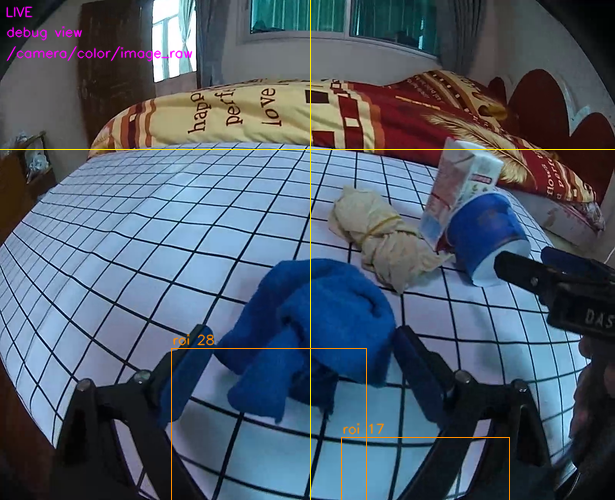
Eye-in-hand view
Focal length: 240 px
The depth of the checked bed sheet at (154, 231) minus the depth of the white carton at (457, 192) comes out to 55 millimeters.
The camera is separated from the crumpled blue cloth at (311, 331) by 93 millimeters.
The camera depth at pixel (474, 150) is 136 millimeters.
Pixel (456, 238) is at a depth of 175 millimeters.
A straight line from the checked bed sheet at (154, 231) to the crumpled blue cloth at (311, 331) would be 216 millimeters long.
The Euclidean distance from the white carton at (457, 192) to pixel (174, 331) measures 249 millimeters.
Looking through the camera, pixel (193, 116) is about 430 millimeters away.
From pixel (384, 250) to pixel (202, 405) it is 160 millimeters.
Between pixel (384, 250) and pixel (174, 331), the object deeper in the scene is pixel (384, 250).
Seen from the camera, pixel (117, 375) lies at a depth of 111 millimeters.
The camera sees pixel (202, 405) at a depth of 109 millimeters.
